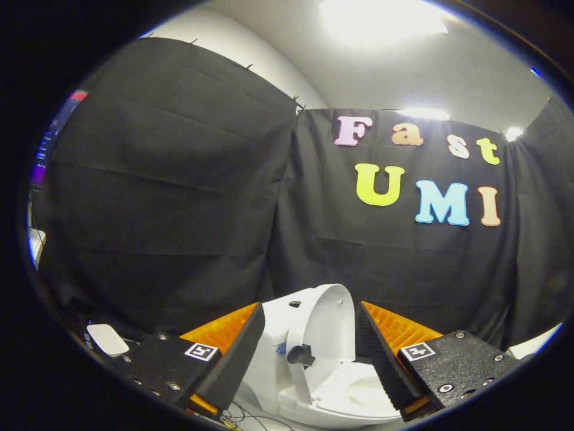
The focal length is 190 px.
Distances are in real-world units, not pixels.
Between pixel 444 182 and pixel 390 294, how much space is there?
0.90 meters

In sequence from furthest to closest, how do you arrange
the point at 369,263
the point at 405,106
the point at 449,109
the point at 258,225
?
the point at 405,106 > the point at 449,109 > the point at 258,225 > the point at 369,263

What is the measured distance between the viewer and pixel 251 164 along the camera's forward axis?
1.16 metres

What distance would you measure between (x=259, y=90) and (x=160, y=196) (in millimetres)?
1049

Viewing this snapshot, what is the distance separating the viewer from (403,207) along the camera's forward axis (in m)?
1.03

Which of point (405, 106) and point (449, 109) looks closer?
point (449, 109)

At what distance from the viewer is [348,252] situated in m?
1.11

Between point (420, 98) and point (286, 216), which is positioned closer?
point (286, 216)

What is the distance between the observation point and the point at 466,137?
0.86 metres

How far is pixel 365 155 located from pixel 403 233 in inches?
26.96

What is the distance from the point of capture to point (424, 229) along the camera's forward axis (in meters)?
0.93

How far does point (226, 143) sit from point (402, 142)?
47.35 inches

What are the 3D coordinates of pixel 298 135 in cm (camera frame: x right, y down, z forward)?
(7.3, -73.8, 143.1)

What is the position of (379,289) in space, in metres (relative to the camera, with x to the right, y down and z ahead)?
(0.532, 0.508, 0.968)

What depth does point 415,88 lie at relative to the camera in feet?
4.80

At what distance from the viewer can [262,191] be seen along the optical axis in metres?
1.24

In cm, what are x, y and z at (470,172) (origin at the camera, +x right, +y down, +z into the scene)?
(123.1, -36.1, 82.6)

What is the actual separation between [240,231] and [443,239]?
122.6cm

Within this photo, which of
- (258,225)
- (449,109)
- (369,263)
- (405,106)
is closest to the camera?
(369,263)

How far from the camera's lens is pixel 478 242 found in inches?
28.30

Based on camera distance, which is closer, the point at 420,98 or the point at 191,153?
the point at 191,153

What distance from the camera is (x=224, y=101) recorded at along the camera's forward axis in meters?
0.90

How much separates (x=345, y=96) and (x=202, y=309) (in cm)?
319.1
